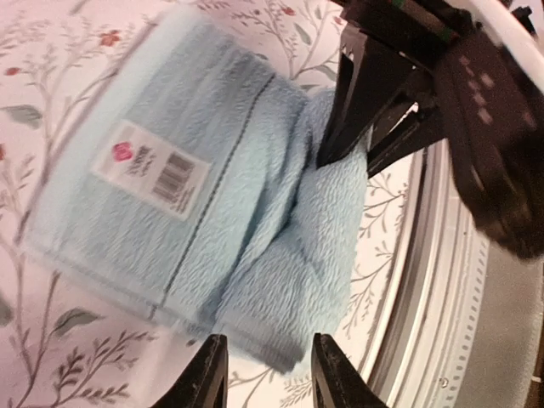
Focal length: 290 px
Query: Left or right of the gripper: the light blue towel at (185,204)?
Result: left
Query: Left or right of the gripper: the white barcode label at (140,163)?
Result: left
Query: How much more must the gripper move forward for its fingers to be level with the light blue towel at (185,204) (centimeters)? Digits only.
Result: 5.9
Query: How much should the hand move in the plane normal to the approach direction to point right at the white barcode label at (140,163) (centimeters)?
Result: 6.5 left and 4.6 up
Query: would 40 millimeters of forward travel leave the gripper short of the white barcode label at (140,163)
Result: Yep.
